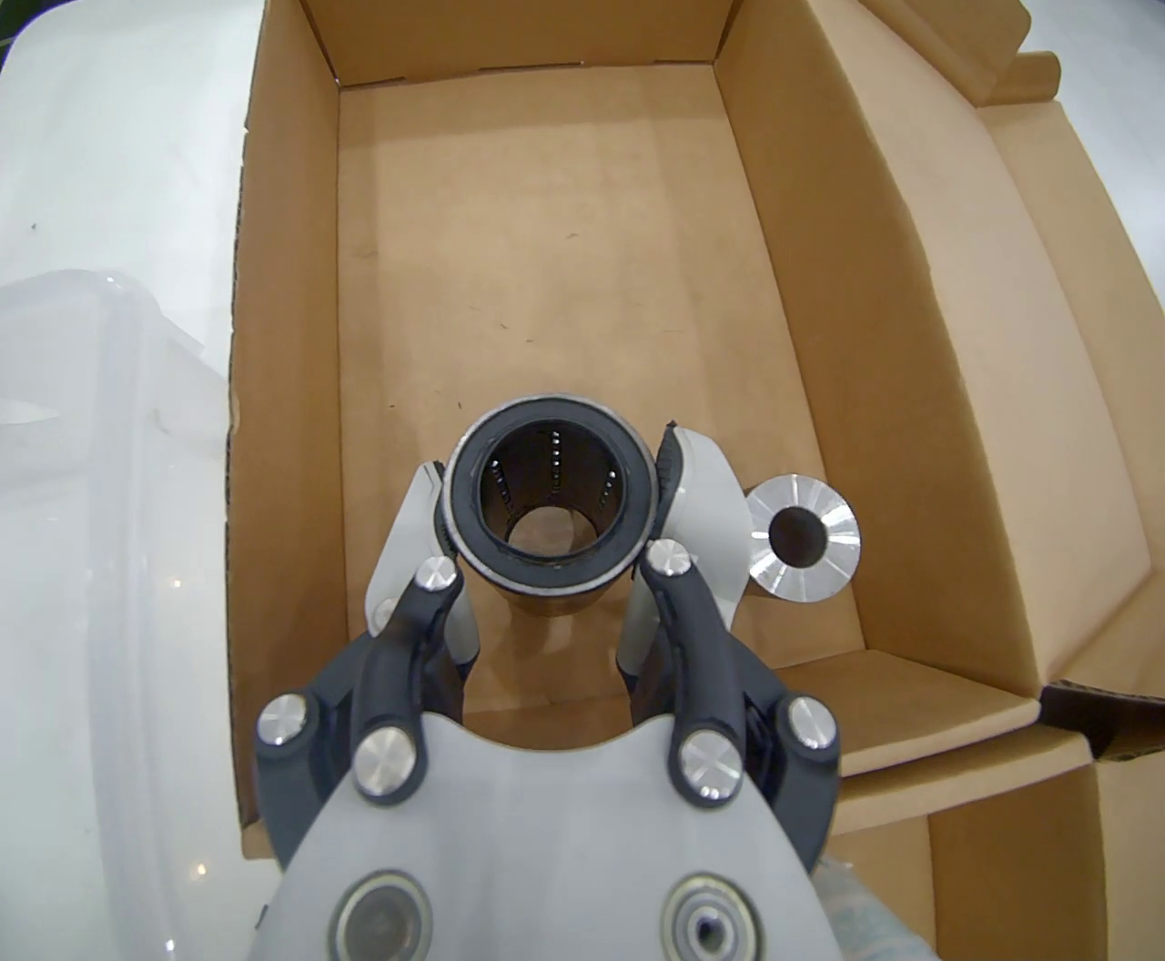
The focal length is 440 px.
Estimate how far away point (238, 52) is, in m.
0.227
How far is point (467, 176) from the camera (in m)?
0.208
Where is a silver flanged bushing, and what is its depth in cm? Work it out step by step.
Pixel: (801, 540)
Edges: (802, 475), (807, 602)
Size in the image = sqrt((807 - 802)**2 + (602 - 475)**2) = 127 px
Actual size ~ 3.8 cm
Distance = focal length * actual size / size in the image = 440 * 3.8 / 127 = 13.2 cm
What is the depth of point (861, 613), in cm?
17.1
